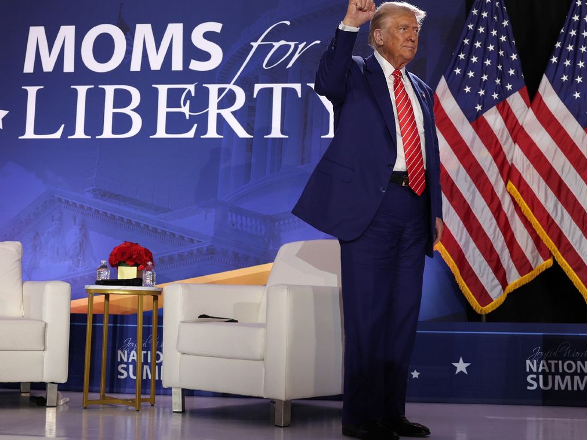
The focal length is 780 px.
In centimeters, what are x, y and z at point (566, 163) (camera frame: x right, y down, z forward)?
(164, -34, 466)

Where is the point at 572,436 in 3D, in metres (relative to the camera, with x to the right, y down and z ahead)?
(1.09, 0.85, 3.05)

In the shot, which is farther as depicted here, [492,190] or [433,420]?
[492,190]

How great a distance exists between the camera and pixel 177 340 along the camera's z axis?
3607 millimetres

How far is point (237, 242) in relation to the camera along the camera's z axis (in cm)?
511

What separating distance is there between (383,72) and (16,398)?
262cm

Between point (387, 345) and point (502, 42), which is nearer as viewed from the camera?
point (387, 345)

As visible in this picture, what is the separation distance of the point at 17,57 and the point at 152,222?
5.14 ft

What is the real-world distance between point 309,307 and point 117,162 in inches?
100

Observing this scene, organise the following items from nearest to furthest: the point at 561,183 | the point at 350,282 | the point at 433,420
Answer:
1. the point at 350,282
2. the point at 433,420
3. the point at 561,183

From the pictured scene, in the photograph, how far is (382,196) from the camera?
9.05ft

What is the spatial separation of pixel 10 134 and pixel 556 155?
3.65 m

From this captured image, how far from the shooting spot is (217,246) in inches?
202

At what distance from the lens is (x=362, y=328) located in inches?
111

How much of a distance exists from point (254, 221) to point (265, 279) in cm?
39

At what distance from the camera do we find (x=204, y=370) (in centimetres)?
347

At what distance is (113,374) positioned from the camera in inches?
174

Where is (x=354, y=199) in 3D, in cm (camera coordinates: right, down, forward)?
(22, -7, 279)

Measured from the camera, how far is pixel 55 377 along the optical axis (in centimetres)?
367

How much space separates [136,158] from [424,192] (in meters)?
2.84

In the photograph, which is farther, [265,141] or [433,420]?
[265,141]

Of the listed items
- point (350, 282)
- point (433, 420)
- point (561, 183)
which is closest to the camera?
point (350, 282)

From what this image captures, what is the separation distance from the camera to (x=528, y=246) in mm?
4701
